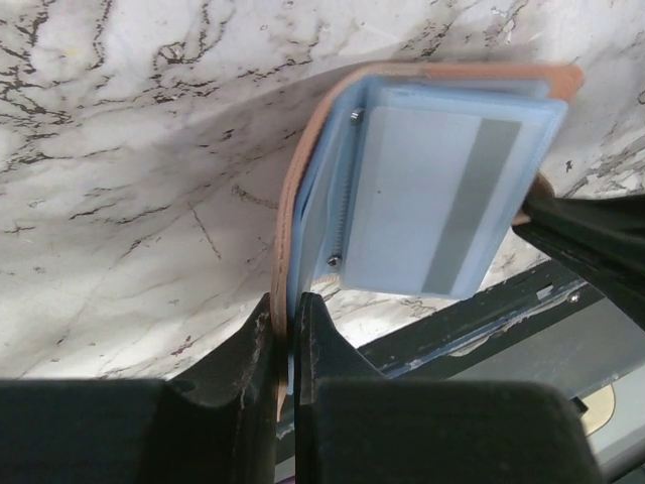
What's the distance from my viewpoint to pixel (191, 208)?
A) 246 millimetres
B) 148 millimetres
B
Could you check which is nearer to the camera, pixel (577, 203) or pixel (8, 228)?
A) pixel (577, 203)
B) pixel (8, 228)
B
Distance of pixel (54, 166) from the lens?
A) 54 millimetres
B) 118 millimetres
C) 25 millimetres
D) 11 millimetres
B
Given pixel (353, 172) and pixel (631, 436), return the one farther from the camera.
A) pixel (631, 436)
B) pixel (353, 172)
A
